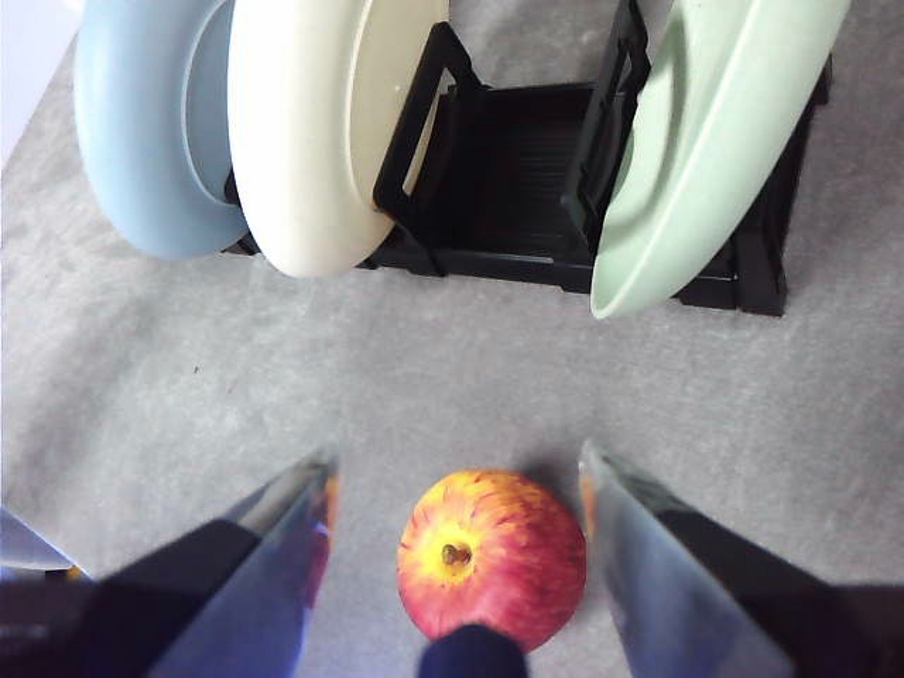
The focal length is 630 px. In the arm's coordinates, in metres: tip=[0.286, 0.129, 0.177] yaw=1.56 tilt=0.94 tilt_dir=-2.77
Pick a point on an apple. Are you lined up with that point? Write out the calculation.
Apple: at (493, 558)
Spot straight below the gripper: (640, 564)
Gap right in the image ≈ -0.039 m
Gap up in the image ≈ -0.003 m
Image right, in the arm's axes = (cos(yaw), sin(yaw)) = (cos(1.56), sin(1.56)) = (0.011, 1.000)
Image up, in the arm's axes = (-sin(yaw), cos(yaw)) = (-1.000, 0.011)
Move = gap right × image right + gap up × image up = -0.039 × (0.011, 1.000) + (-0.003) × (-1.000, 0.011) = (0.003, -0.039) m
Goal = tip + move = (0.286, 0.129) + (0.003, -0.039) = (0.289, 0.090) m
Distance to move = √(0.003² + (-0.039)²) = 0.039 m
Lined up (within 0.02 m)? 0.039 ≥ 0.02, so no
